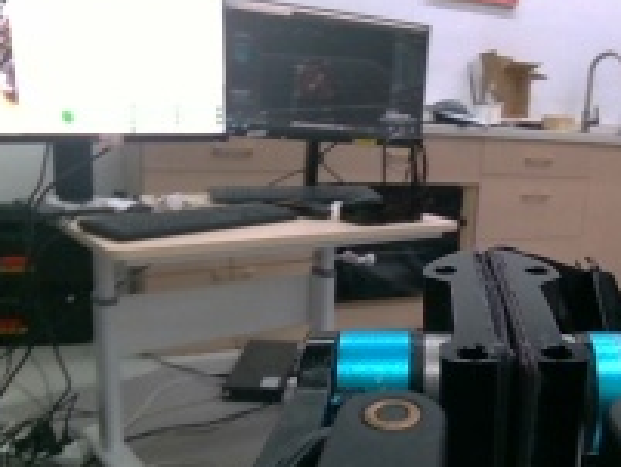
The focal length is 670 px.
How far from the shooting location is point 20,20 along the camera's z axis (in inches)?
53.33

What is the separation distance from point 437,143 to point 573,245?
86.4cm

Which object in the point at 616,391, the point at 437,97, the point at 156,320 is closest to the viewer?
the point at 616,391

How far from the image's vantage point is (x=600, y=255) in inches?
117.38

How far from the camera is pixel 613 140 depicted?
2.894 meters

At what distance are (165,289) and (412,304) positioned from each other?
1.302 meters

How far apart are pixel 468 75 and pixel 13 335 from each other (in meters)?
2.185

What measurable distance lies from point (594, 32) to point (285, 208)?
2.547 metres

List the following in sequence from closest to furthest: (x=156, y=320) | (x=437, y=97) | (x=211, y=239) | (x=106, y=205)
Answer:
(x=211, y=239)
(x=106, y=205)
(x=156, y=320)
(x=437, y=97)

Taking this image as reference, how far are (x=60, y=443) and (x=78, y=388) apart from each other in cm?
42.7

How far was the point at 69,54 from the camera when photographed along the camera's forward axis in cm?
140.8

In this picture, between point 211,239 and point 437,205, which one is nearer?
point 211,239

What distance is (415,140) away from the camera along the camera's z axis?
1.795m

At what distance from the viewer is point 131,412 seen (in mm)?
1994

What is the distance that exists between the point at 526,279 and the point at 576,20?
3.588 meters

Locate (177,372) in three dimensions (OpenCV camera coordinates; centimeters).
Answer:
(-43.2, 46.5, 230.4)

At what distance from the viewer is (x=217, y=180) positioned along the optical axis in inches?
91.79

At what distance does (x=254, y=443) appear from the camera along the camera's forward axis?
5.911 feet

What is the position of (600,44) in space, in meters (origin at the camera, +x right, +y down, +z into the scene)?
(1.495, -0.979, 3.336)

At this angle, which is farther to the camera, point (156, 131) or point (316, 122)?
point (316, 122)

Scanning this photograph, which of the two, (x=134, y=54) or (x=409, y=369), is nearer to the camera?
(x=409, y=369)

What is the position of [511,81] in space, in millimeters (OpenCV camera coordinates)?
(961, -725, 3151)

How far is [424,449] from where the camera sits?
0.211ft
